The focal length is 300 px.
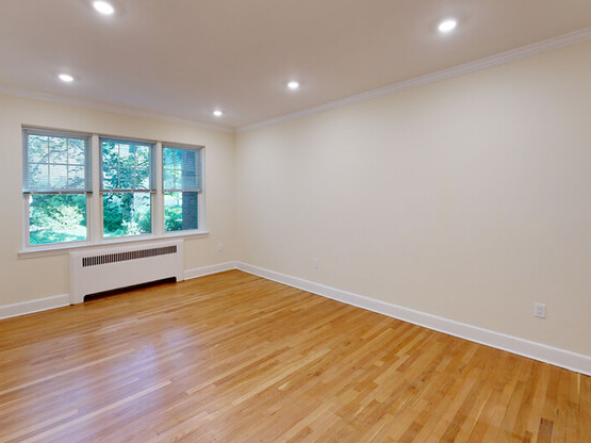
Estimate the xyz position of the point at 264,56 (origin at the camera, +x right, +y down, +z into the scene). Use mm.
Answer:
(-273, -1432, 2620)

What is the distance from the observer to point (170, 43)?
7.73ft

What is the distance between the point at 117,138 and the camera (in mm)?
4098

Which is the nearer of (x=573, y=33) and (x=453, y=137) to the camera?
(x=573, y=33)

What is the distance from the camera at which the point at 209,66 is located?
2785 millimetres

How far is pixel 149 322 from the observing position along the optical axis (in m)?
3.18

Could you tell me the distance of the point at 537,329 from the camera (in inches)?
100

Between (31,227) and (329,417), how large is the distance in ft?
12.8

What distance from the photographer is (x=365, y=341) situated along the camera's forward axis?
283 cm

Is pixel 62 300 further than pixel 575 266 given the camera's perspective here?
Yes

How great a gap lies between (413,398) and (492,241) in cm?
158

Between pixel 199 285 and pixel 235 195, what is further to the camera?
pixel 235 195

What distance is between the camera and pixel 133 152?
4296 mm

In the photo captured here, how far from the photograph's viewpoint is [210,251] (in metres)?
5.11

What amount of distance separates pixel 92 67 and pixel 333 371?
3412 mm

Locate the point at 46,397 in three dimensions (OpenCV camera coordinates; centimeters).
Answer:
(-166, 118, 198)

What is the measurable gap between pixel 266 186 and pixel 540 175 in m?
3.45

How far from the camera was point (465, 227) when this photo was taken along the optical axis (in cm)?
289

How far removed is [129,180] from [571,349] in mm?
5146

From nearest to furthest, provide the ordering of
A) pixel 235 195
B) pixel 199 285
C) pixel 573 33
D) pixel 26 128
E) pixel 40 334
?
pixel 573 33, pixel 40 334, pixel 26 128, pixel 199 285, pixel 235 195

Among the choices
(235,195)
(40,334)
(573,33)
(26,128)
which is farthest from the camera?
(235,195)

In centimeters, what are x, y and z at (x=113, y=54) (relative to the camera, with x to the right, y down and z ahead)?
(-155, -141, 253)

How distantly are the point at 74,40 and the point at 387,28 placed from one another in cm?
238
